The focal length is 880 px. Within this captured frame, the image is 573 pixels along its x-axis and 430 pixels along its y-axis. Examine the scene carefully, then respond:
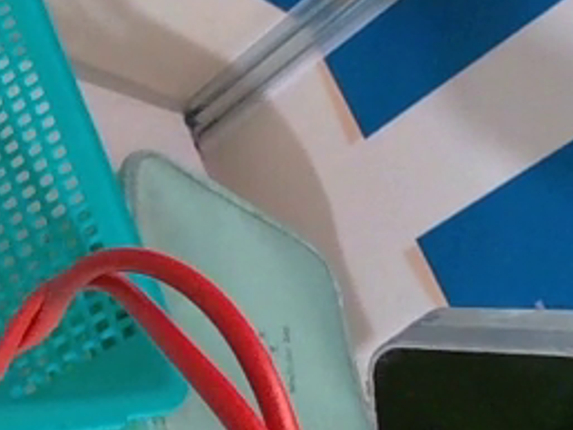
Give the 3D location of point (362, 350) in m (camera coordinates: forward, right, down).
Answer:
(0.809, 0.071, 0.127)

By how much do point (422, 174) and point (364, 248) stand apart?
0.09 metres

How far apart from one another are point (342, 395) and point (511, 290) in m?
0.21

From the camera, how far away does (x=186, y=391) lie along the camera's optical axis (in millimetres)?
444

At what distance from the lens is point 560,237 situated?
0.73m

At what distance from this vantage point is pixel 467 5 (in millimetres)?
800

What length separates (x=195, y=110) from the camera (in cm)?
91.1

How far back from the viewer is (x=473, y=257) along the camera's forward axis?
0.77 metres

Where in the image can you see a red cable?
(241, 359)

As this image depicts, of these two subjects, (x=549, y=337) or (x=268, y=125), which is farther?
(x=268, y=125)

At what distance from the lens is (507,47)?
0.77 m

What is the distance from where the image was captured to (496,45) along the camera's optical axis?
2.562 ft

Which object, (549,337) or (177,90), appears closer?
(549,337)

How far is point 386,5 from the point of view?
843 mm

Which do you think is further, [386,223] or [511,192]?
[386,223]

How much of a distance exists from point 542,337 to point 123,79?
0.74 m

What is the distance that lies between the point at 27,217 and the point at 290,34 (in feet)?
1.40

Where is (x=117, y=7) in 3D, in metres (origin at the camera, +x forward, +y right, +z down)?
(0.756, -0.142, -0.172)
